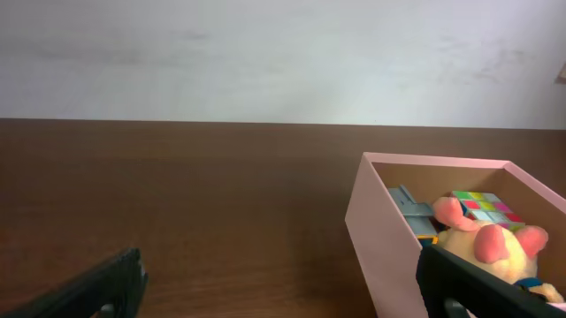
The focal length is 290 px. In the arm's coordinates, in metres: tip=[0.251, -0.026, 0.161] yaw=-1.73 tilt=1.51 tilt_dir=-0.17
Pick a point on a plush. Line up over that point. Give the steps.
Plush: pixel (500, 251)
Where the gripper would land: below the picture
Error right in the picture: about 0.179 m
Error up in the picture: about 0.094 m
Picture right, in the arm's axes = (cos(yaw), sin(yaw)) = (cos(-1.73), sin(-1.73)) = (-0.159, -0.987)
Picture up, in the arm's axes = (-sin(yaw), cos(yaw)) = (0.987, -0.159)
Move = error right * picture right + error up * picture up = 0.179 * (-0.159, -0.987) + 0.094 * (0.987, -0.159) = (0.064, -0.192) m
Goal = tip + move = (0.251, -0.026) + (0.064, -0.192) = (0.315, -0.218) m
Length of the move = sqrt(0.064^2 + (-0.192)^2) = 0.202 m
Lined up before moving (within 0.02 m)? 0.202 >= 0.02, so no
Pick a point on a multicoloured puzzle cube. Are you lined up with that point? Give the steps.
Multicoloured puzzle cube: pixel (484, 208)
Where the gripper would land: below the picture
Error right in the picture: about 0.245 m
Error up in the picture: about 0.195 m
Picture right, in the arm's axes = (cos(yaw), sin(yaw)) = (cos(-1.73), sin(-1.73)) = (-0.159, -0.987)
Picture up, in the arm's axes = (-sin(yaw), cos(yaw)) = (0.987, -0.159)
Move = error right * picture right + error up * picture up = 0.245 * (-0.159, -0.987) + 0.195 * (0.987, -0.159) = (0.154, -0.273) m
Goal = tip + move = (0.251, -0.026) + (0.154, -0.273) = (0.405, -0.299) m
Length of the move = sqrt(0.154^2 + (-0.273)^2) = 0.313 m
Lined up (within 0.02 m)? 0.313 >= 0.02, so no
